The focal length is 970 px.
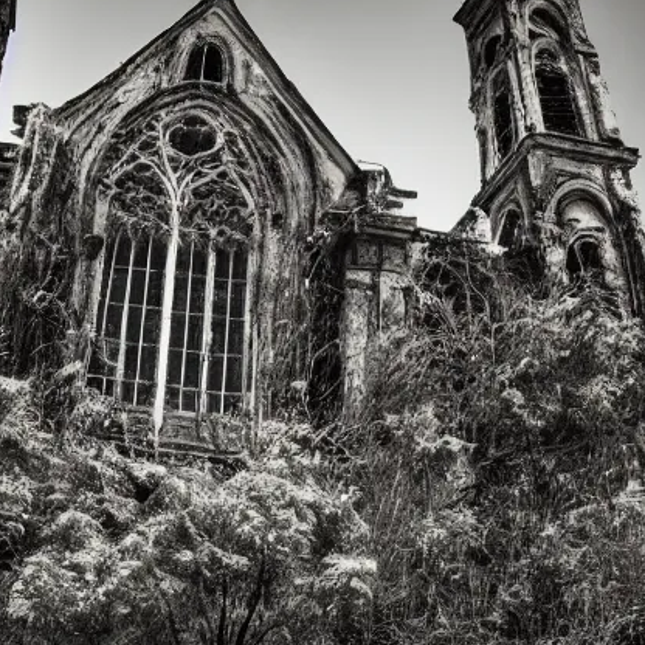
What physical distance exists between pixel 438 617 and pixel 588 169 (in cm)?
1445

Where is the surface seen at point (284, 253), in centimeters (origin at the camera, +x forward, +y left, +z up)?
(1638, 64, 115)

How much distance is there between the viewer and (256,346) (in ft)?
50.3

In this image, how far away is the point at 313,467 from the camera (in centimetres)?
855

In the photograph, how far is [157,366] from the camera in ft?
49.1

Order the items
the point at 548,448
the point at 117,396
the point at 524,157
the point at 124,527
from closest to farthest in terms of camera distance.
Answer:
1. the point at 124,527
2. the point at 548,448
3. the point at 117,396
4. the point at 524,157

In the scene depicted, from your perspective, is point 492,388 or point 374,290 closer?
point 492,388

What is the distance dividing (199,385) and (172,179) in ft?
12.9

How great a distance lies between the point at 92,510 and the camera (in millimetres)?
8617

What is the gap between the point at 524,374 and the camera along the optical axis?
13.0 meters

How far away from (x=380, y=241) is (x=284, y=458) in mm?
8230

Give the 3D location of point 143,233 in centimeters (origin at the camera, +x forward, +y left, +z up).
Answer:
(1633, 298, 148)

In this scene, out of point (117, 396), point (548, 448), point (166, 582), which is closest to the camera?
point (166, 582)

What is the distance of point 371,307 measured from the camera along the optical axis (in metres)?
15.4

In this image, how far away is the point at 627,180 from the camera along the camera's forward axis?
69.1 feet

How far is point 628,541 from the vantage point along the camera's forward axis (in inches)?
410

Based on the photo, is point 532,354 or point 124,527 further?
point 532,354

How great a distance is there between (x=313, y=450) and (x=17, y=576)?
5.26 m

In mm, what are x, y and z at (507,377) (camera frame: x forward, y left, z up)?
(12683, -2419, -721)

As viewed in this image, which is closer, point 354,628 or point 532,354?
point 354,628

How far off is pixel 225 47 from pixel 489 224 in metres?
7.15

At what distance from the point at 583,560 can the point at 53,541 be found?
5.23 metres

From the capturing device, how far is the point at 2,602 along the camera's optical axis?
7.97 m
